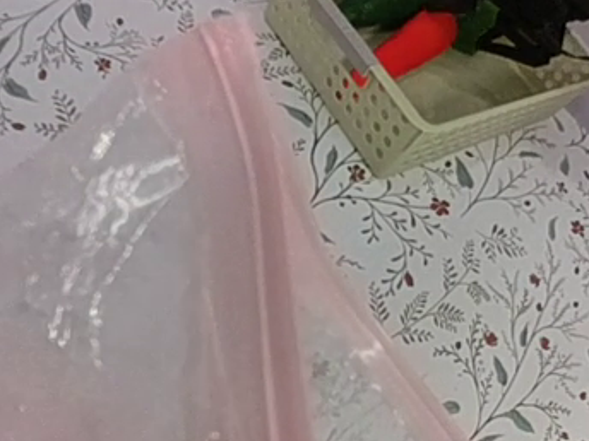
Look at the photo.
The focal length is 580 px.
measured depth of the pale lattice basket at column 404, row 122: 403 mm
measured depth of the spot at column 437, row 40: 507 mm
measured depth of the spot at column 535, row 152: 548 mm
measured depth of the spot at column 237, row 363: 338 mm
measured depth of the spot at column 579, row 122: 672 mm
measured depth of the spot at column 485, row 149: 522 mm
